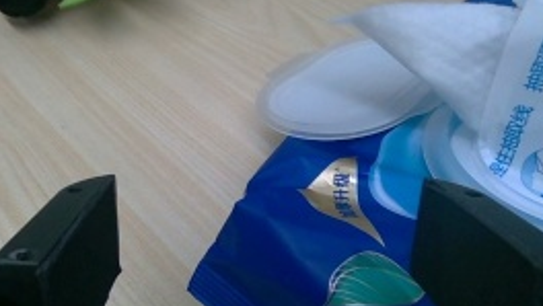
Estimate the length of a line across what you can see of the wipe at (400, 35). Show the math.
Real size ≈ 4.5 cm
Edge pixels: (346, 17), (494, 68)
Size in pixels = √((494 − 346)² + (68 − 17)²) = 157 px
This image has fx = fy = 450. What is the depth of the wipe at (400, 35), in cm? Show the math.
Distance = focal length × real size / size in pixels = 450 × 4.5 / 157 = 12.9 cm
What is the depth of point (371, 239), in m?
0.12
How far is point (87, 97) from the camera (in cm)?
22.5
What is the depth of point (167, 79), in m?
0.23
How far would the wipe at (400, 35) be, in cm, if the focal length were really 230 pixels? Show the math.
Distance = focal length × real size / size in pixels = 230 × 4.5 / 157 = 6.6 cm
